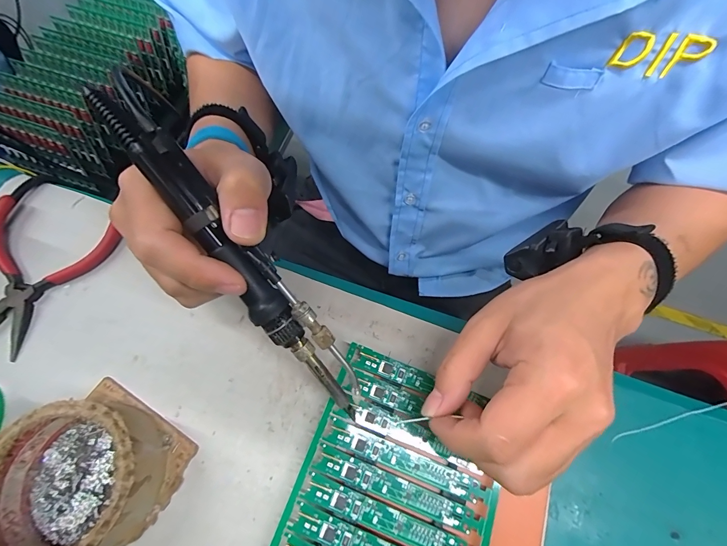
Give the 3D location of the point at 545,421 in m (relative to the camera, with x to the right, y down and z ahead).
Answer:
(0.082, 0.067, 0.153)

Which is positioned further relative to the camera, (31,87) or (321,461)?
(31,87)

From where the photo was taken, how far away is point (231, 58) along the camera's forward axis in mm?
320

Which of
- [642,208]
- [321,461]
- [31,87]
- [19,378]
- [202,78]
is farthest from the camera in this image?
[31,87]

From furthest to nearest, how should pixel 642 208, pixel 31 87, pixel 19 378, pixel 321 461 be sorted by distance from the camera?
pixel 31 87, pixel 642 208, pixel 19 378, pixel 321 461

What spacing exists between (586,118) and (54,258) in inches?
16.71

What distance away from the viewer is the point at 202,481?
22.2 cm

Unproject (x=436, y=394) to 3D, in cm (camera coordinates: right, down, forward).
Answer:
(4.2, 6.9, 19.5)

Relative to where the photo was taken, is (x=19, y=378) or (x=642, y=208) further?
(x=642, y=208)

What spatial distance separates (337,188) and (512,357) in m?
0.261

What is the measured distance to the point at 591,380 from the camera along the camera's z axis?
6.18 inches

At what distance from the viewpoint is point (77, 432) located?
0.226m

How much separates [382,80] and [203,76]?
0.590 ft

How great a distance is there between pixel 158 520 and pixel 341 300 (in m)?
0.182

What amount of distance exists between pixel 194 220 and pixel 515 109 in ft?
0.736

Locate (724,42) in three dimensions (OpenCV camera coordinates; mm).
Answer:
(192, -123, 181)

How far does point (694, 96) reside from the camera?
0.202m

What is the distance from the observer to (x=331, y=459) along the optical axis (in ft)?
0.709

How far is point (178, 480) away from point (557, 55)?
13.95 inches

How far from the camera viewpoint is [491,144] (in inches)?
10.85

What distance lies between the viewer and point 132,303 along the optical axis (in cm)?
26.6

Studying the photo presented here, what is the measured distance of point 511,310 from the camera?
0.631 feet

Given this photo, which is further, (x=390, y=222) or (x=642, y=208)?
(x=390, y=222)
